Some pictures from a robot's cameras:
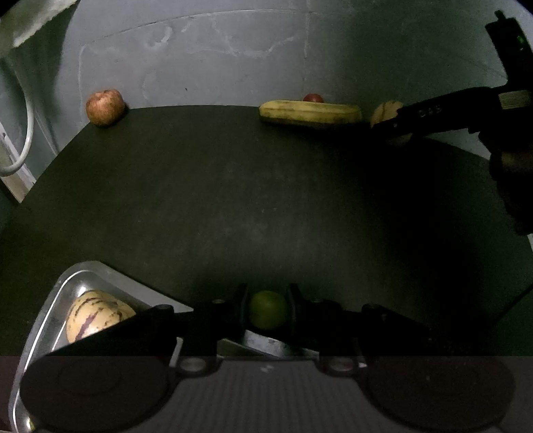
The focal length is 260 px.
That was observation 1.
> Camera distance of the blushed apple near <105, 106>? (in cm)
30.1
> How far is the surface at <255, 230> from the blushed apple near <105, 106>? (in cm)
30.9
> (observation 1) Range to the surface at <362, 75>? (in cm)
27.6
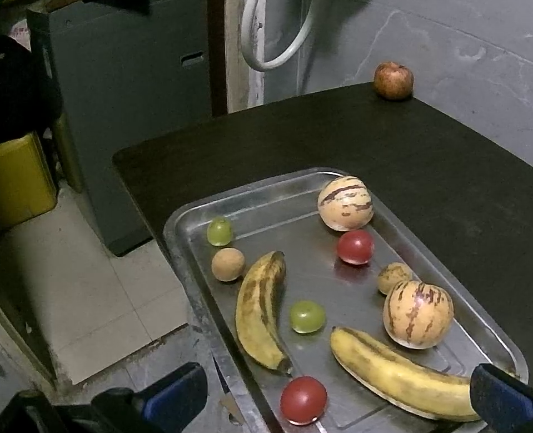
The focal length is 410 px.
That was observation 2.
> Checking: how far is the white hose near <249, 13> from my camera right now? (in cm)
63.5
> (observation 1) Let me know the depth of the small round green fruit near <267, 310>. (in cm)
13.6
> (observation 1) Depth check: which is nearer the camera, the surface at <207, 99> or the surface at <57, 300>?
surface at <57, 300>
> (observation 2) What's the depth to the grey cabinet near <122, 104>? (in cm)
112.7
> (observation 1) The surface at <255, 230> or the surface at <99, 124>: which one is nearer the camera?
surface at <255, 230>
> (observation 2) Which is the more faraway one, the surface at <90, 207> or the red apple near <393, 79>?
surface at <90, 207>
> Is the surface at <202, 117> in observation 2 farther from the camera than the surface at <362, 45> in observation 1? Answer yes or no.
yes
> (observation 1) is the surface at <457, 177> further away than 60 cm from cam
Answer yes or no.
no
